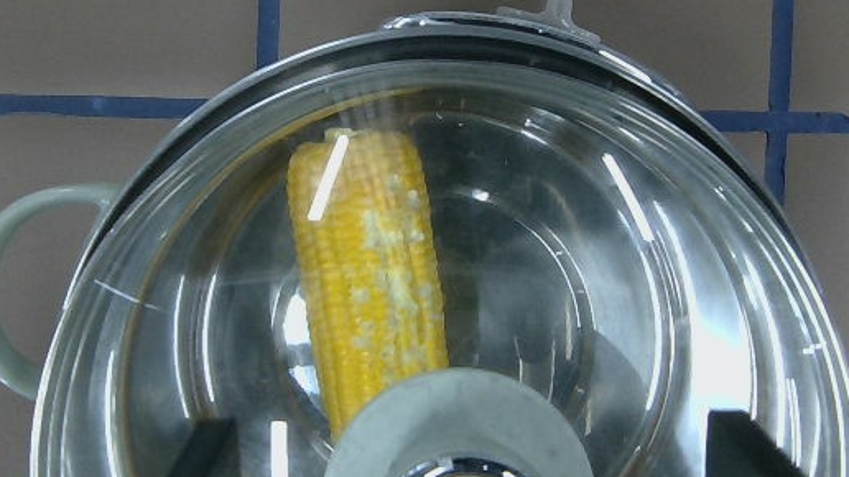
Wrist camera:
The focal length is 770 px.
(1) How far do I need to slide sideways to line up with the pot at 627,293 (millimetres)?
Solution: Approximately 74 mm right.
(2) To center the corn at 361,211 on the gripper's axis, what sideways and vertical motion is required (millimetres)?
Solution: It's 29 mm left and 26 mm up.
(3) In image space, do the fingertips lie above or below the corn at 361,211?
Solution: In the image, the fingertips are below the corn at 361,211.
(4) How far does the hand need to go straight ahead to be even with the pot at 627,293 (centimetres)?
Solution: Still 14.4 cm.
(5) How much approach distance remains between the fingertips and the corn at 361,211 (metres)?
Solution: Something like 0.109 m.
